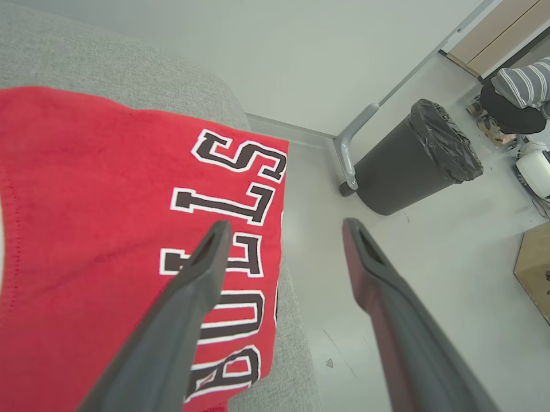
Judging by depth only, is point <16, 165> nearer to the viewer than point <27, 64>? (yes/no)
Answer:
yes
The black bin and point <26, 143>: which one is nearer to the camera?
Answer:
point <26, 143>
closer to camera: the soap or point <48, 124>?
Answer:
not in view
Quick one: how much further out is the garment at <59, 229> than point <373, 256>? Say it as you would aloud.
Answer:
forty-one millimetres
